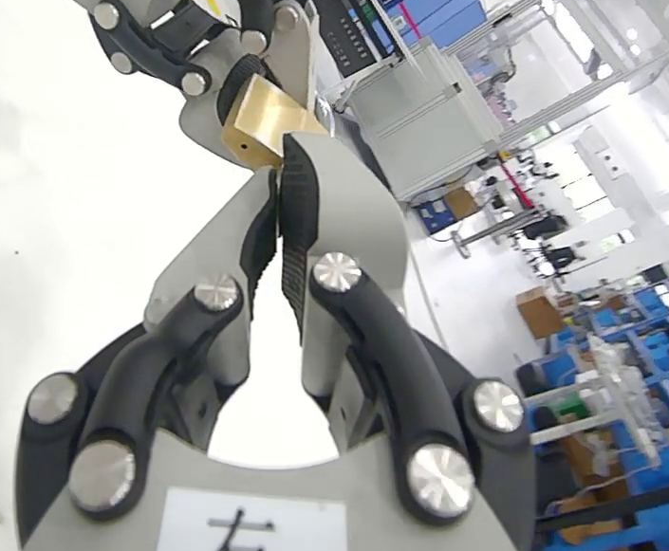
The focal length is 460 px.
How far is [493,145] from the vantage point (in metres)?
3.008

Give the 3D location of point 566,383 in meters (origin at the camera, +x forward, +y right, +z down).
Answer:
(4.156, 1.862, 0.829)

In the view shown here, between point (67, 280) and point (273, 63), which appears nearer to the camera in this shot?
point (273, 63)

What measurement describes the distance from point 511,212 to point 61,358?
5626 mm

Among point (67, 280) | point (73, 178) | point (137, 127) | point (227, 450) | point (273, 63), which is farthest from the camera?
point (137, 127)

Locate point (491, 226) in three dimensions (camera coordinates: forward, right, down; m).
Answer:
(4.958, 1.640, -0.531)

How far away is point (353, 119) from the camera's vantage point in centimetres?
360.1

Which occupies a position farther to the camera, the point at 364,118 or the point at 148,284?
the point at 364,118

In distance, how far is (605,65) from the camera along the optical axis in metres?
2.786

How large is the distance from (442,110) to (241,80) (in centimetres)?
323.6

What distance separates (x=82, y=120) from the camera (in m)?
0.317

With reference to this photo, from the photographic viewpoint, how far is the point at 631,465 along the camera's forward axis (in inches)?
107.82

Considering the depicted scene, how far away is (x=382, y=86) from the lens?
319.1 centimetres

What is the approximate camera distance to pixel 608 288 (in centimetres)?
628.2

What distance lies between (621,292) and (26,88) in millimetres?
6821

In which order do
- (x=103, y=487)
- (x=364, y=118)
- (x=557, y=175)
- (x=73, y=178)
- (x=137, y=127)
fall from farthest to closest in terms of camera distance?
(x=557, y=175)
(x=364, y=118)
(x=137, y=127)
(x=73, y=178)
(x=103, y=487)

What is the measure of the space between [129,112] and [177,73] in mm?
280

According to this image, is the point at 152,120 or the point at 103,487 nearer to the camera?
the point at 103,487

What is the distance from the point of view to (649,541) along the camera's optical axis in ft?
7.937

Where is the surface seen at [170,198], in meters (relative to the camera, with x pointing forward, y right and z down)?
(0.375, -0.137, -0.064)

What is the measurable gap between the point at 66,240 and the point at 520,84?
3457mm

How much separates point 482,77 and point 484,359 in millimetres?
2090

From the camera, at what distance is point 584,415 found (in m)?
3.335
